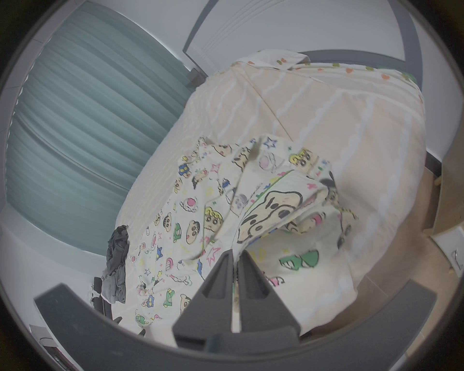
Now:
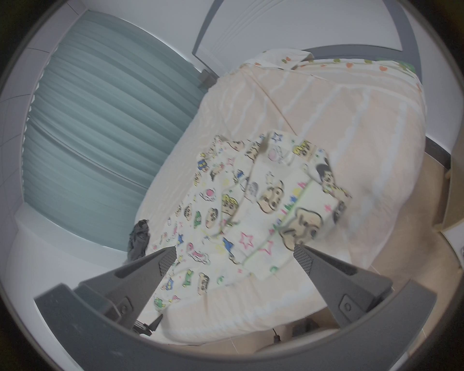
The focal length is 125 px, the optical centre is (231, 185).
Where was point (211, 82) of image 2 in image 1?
[200, 81]
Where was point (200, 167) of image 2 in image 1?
[181, 173]
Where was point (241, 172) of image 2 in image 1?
[227, 182]
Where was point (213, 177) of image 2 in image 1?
[196, 185]
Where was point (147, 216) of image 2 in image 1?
[127, 222]
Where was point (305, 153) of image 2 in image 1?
[304, 164]
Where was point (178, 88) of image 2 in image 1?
[166, 87]
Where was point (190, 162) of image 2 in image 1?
[172, 166]
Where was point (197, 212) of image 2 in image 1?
[177, 224]
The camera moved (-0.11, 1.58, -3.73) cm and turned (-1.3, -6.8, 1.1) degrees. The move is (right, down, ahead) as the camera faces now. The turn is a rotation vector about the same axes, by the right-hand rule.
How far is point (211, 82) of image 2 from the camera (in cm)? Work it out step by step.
Same point in image 1: (200, 81)
Lens distortion: too large to triangulate
Estimated depth ≈ 110.1 cm
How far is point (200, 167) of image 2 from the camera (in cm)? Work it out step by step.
Same point in image 1: (181, 173)
Lens distortion: small
Without the rotation = (181, 173) rotated by (1.3, 6.8, -1.1) degrees = (197, 171)
Shift in y = 171 − 167 = 4 px, too small to triangulate
Estimated depth ≈ 40.1 cm
